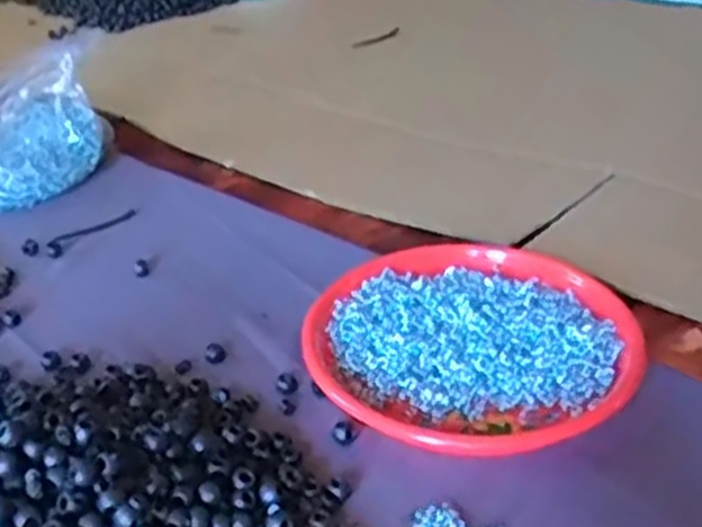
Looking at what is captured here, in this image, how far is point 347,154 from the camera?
1168mm

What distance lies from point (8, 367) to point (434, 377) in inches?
12.77

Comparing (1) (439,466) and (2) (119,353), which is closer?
(1) (439,466)

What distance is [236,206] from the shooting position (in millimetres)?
892

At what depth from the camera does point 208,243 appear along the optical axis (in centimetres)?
83.3

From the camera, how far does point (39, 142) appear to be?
95.7 centimetres

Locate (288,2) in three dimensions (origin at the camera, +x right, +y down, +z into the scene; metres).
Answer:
(-0.107, -0.446, 1.514)

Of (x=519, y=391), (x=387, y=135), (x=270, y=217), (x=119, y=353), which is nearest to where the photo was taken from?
(x=519, y=391)

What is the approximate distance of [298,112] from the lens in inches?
46.53

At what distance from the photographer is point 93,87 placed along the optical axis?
4.602ft

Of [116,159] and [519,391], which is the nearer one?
[519,391]

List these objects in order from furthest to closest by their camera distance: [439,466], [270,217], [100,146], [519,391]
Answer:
[100,146] > [270,217] > [519,391] > [439,466]

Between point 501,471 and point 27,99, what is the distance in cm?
71.5

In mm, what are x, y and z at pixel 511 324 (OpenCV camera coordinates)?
(120, 46, 677)

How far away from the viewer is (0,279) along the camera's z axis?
788 millimetres

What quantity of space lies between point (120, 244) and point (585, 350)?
437 mm

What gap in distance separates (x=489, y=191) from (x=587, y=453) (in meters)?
0.522

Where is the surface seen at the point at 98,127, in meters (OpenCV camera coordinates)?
(-0.284, -0.152, 0.988)

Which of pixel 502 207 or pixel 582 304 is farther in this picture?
pixel 502 207

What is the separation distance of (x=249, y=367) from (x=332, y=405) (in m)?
0.086

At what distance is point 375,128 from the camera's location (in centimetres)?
111.2

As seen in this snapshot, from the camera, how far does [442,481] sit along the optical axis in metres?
0.563

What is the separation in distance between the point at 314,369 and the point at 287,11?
974 mm
